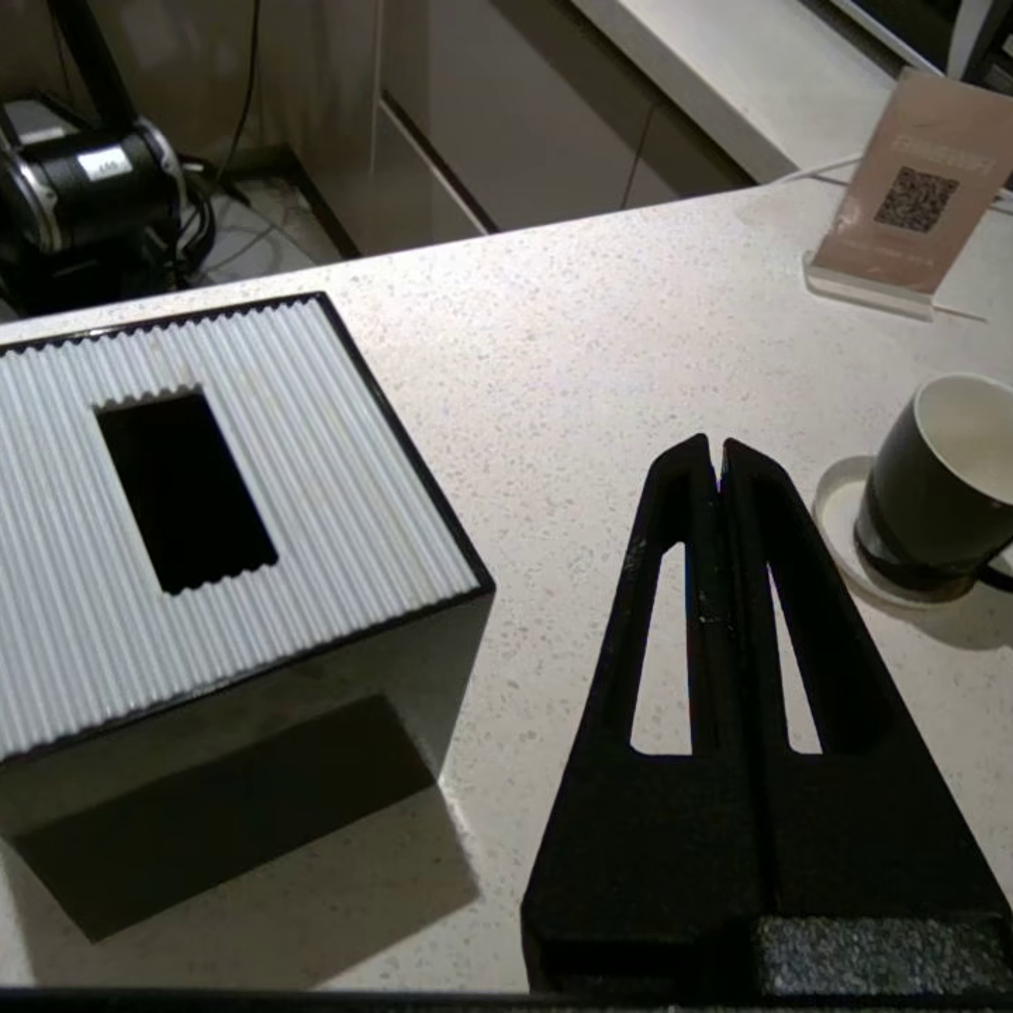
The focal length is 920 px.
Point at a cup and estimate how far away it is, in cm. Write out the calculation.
Position in the image: (964, 427)
Edge pixels: (956, 374), (972, 586)
Size in the image = √((972 − 956)² + (586 − 374)²) = 213 px
True size ≈ 11.4 cm
Distance = focal length × true size ÷ size in the image = 920 × 11.4 ÷ 213 = 49.2 cm
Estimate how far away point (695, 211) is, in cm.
68.1
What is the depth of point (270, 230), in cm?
139.5
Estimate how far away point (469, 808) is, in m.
0.374
